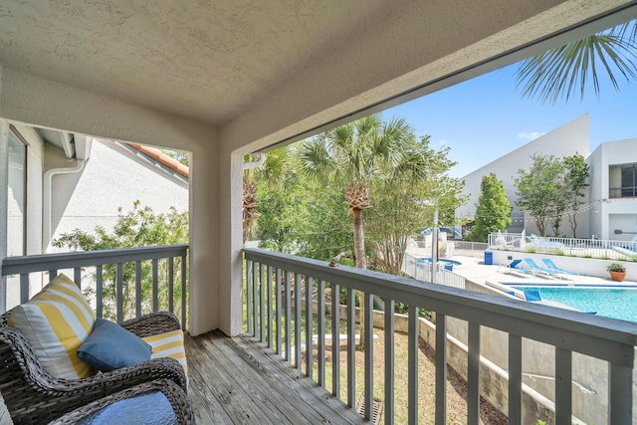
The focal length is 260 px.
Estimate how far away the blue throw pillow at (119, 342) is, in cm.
127.1
